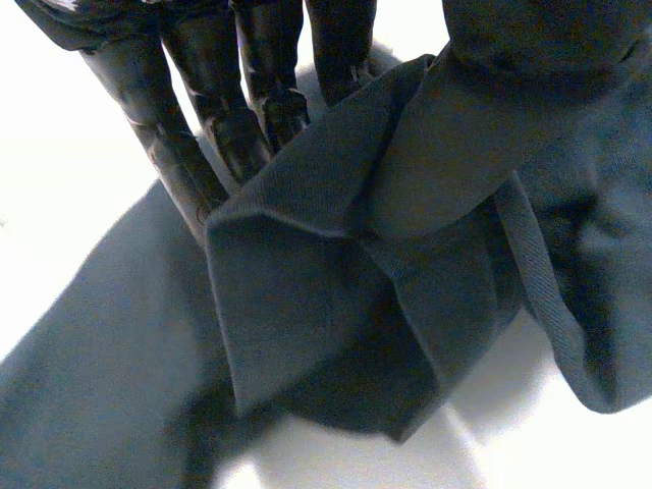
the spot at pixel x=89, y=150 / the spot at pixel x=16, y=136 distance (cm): 10
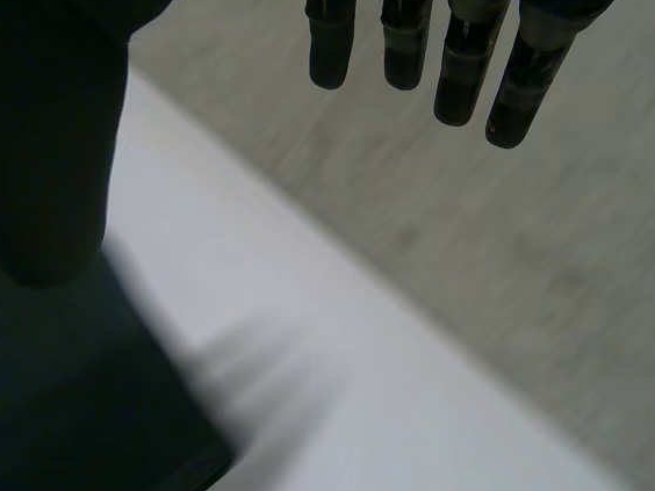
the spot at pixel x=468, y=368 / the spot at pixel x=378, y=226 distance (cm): 22
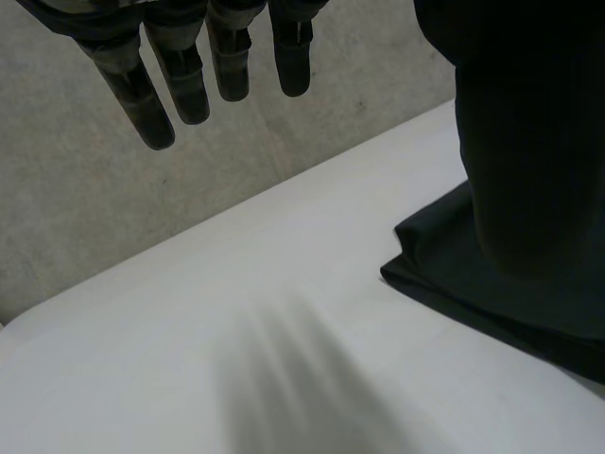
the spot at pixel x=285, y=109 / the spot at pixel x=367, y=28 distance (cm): 23
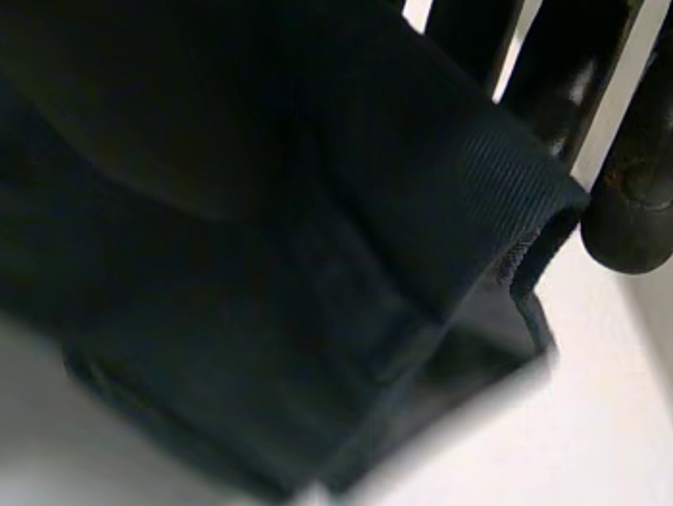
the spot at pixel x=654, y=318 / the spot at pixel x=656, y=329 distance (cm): 1
